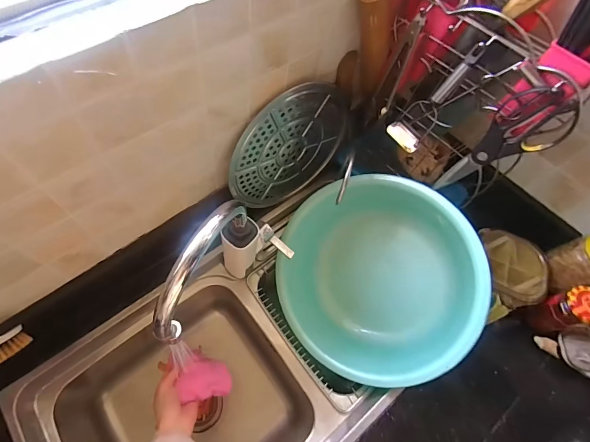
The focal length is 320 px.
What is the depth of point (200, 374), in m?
0.579
